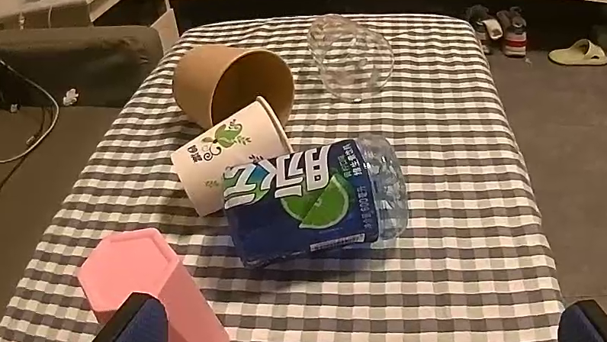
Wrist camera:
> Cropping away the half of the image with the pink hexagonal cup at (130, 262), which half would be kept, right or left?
Right.
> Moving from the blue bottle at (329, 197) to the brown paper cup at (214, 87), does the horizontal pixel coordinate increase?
No.
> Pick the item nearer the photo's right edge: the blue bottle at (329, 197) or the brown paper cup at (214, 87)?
The blue bottle.
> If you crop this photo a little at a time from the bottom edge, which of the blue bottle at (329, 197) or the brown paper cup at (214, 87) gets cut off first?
The blue bottle.
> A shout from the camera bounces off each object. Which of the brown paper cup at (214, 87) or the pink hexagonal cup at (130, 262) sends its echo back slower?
The brown paper cup.
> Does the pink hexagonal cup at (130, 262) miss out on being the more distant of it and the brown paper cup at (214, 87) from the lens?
Yes.
